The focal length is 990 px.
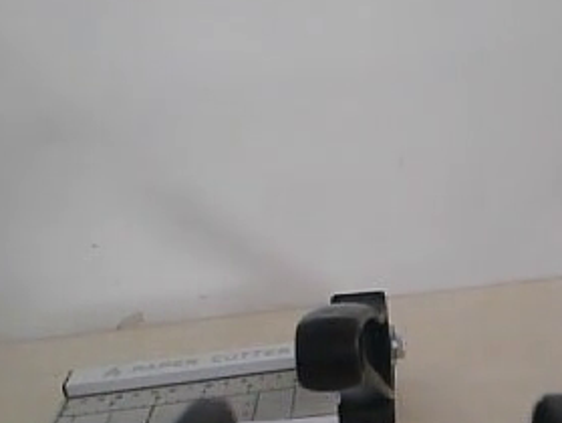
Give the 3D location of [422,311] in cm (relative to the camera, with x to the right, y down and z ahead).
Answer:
(9.9, 7.0, 69.1)

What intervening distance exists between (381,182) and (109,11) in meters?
0.21

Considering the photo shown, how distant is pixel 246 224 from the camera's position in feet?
2.29

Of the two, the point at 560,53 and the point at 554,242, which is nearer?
the point at 560,53

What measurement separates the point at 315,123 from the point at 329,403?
21.0 cm

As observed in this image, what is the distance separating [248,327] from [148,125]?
0.16m

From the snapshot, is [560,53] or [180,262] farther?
[180,262]

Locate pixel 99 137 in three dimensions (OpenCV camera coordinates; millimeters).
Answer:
(-120, -49, 681)

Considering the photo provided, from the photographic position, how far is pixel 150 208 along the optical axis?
700mm

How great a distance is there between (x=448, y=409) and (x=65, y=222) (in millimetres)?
303

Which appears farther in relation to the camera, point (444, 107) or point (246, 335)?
point (246, 335)

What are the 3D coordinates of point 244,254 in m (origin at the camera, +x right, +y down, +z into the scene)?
(-0.025, 0.031, 0.708)

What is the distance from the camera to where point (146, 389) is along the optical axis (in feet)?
1.87

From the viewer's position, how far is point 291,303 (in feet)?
2.37

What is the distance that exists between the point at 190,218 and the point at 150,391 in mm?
164

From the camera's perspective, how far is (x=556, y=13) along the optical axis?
613 mm

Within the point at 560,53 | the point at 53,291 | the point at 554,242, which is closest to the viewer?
the point at 560,53

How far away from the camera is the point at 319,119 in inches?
25.96

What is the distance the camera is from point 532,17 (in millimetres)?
616

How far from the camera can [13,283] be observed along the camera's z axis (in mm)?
736

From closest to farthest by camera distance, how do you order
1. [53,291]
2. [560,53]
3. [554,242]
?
1. [560,53]
2. [554,242]
3. [53,291]

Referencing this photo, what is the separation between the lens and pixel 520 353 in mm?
610

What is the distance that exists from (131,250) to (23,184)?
8.5cm
